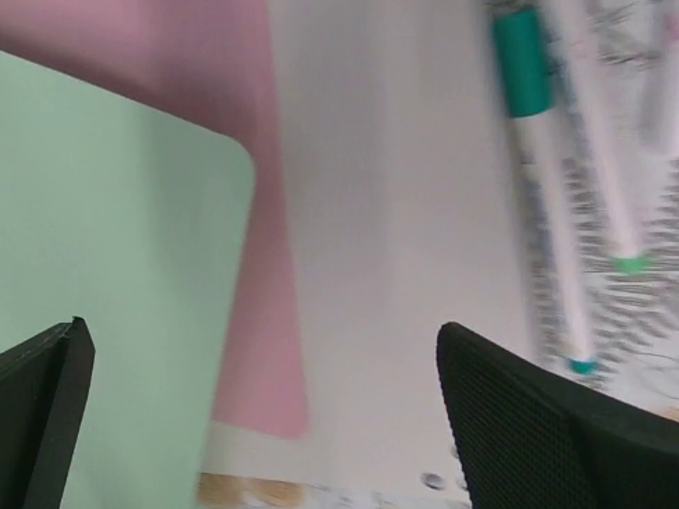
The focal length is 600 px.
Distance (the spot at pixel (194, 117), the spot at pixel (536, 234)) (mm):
129
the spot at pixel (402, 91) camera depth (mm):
193
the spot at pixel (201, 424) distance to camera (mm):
279
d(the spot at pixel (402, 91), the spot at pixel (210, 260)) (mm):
96
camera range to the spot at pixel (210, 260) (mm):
229
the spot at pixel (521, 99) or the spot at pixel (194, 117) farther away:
spot at pixel (194, 117)
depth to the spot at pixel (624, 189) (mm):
193
